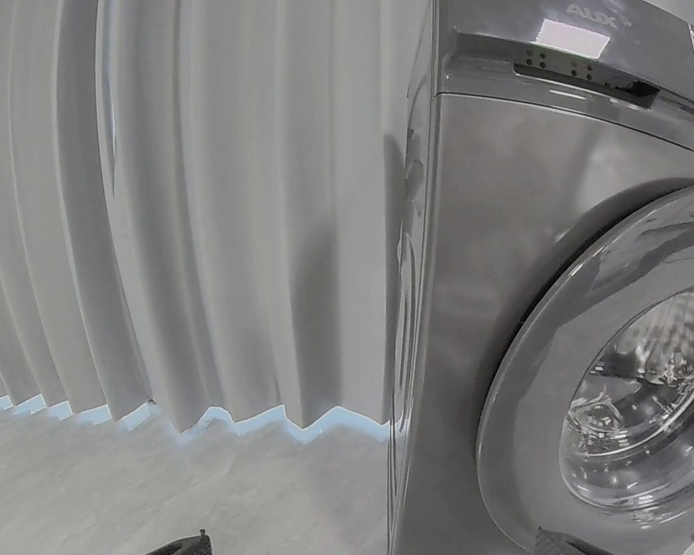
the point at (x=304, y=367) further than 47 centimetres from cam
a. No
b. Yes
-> b.
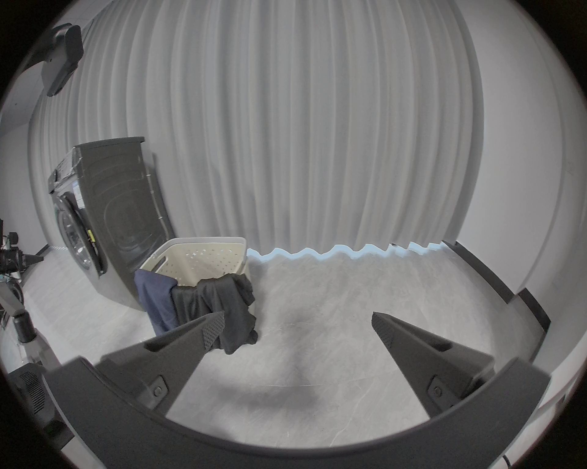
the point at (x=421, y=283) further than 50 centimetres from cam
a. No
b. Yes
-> b.
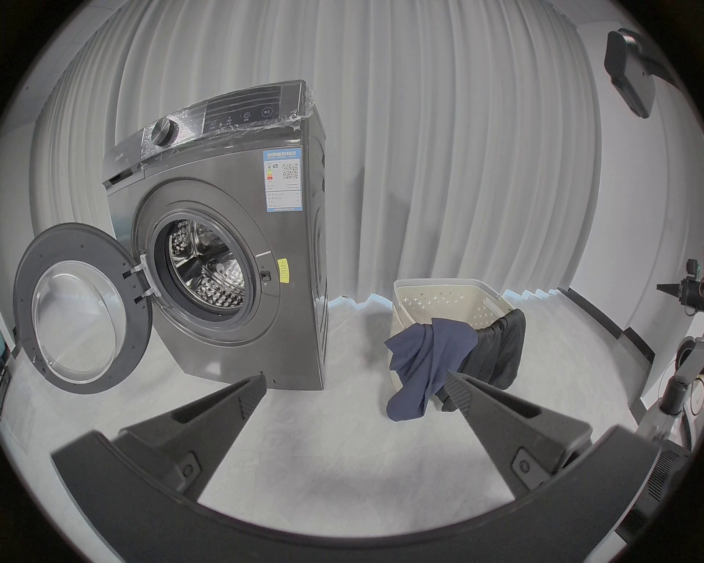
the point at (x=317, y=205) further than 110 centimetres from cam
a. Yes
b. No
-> b.
